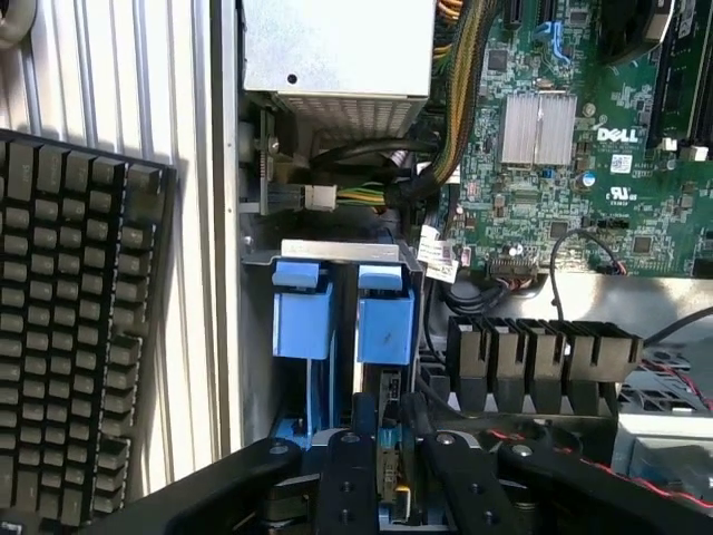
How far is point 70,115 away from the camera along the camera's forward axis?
31.7 cm

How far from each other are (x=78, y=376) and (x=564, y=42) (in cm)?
40.5

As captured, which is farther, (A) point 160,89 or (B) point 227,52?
(A) point 160,89

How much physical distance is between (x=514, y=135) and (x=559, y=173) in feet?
0.139

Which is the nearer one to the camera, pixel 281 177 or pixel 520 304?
pixel 281 177

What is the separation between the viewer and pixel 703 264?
0.299m

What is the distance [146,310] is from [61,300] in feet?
0.195

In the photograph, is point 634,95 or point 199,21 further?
point 199,21

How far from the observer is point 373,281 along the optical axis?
0.546 ft

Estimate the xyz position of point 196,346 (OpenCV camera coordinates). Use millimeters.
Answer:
(-128, 59, 351)

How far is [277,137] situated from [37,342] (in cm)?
26.3

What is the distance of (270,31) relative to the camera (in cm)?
14.4

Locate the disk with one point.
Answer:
(389,429)

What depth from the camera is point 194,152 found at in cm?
32.0

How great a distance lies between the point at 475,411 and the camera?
0.237m

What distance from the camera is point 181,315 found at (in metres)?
0.346

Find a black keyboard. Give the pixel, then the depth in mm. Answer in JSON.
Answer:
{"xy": [67, 333], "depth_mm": 314}

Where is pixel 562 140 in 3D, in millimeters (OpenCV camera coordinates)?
(132, -84, 280)

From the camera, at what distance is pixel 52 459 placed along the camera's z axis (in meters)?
0.336
